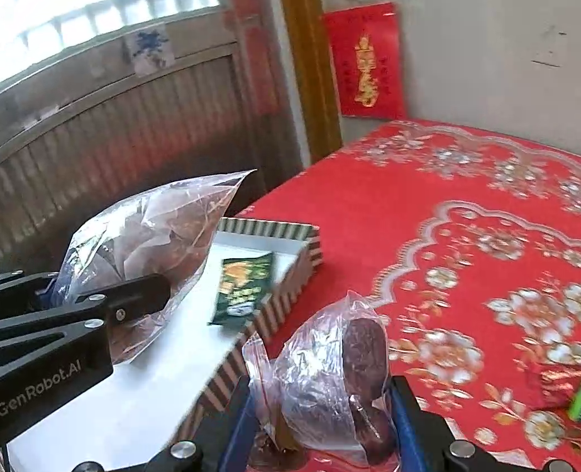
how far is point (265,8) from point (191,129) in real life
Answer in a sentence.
Point (191,129) and point (265,8) sit about 0.309 metres from each other.

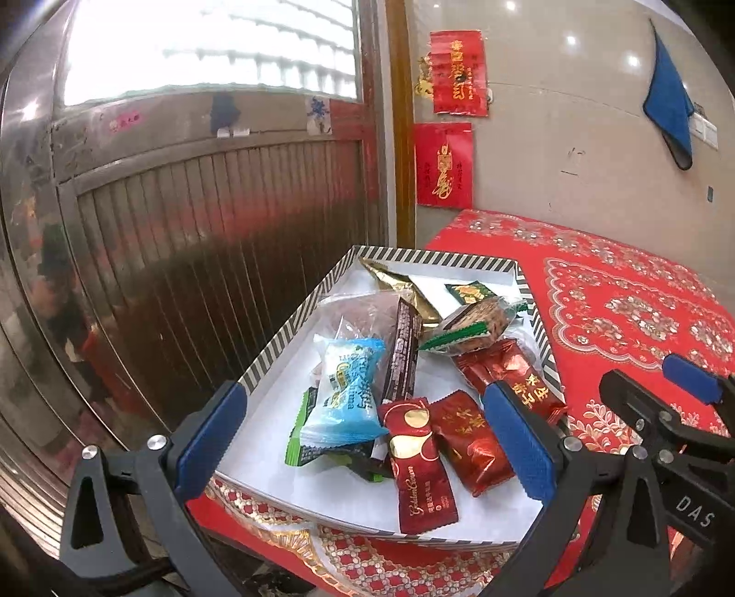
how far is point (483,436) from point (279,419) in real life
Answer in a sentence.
Point (279,419) and point (483,436) sit about 0.143 metres from each other.

